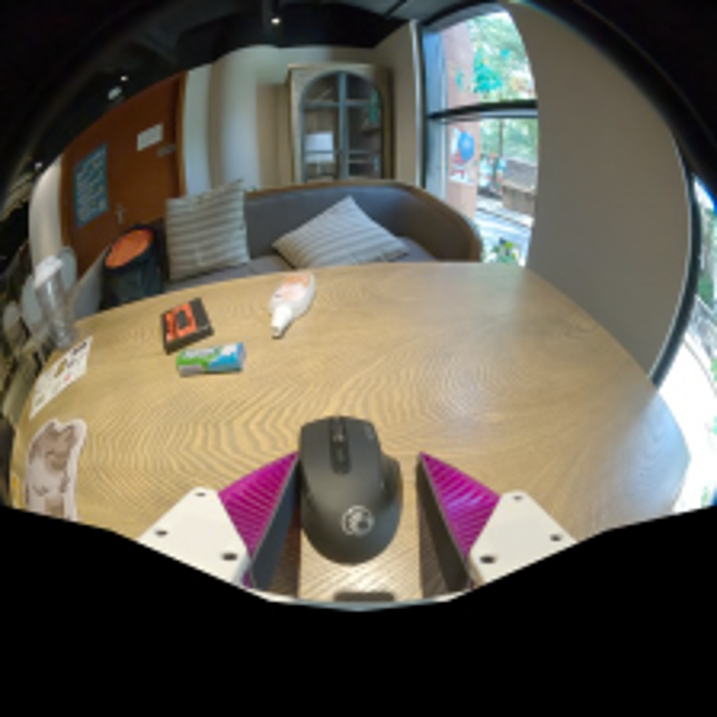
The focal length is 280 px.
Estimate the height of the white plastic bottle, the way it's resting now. About 2.4 centimeters
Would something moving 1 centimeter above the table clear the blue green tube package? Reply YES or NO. NO
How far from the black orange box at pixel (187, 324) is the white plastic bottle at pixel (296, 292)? About 17.2 centimeters
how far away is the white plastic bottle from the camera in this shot About 39.6 centimeters
